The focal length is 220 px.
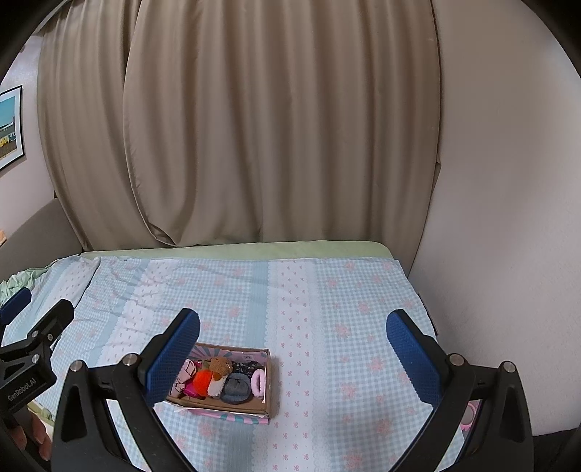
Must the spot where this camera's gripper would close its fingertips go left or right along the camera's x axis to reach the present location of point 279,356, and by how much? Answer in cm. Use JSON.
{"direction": "left", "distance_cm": 3.7}

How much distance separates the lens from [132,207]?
91.6 cm

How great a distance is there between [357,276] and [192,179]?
0.798 meters

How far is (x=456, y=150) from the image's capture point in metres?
0.599

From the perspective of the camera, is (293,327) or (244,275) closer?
(293,327)

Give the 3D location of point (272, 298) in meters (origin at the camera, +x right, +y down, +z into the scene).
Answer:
(-0.066, 0.179, 0.769)

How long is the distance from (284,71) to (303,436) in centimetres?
115.7

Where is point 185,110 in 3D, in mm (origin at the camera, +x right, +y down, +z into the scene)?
(-412, -535, 679)

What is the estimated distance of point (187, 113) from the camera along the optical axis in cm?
69.3

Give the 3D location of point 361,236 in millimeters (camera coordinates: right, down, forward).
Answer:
(356, -56, 1090)

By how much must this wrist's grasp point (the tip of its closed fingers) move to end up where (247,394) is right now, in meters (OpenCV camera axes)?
(-0.110, 0.327, 0.329)

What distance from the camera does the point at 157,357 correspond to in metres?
0.067

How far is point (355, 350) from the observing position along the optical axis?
0.588m

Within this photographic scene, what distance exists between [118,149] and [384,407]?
142.8 cm

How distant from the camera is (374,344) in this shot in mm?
597

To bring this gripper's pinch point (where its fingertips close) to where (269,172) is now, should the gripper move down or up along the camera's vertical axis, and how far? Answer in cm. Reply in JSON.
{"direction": "up", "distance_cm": 35.0}

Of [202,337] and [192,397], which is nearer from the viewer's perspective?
[192,397]

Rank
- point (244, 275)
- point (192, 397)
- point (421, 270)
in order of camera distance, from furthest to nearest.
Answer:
point (421, 270) > point (244, 275) > point (192, 397)

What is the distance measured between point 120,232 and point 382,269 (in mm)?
1378

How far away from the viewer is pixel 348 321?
2.213 feet

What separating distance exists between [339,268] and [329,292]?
5.21 inches

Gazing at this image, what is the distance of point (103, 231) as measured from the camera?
39.58 inches

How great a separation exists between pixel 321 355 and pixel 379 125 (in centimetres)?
89.8

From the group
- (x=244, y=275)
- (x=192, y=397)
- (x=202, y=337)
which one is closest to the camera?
(x=192, y=397)

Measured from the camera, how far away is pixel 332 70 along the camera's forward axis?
64.7 centimetres

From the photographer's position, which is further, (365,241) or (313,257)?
(365,241)

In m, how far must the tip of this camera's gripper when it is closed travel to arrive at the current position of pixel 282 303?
0.641
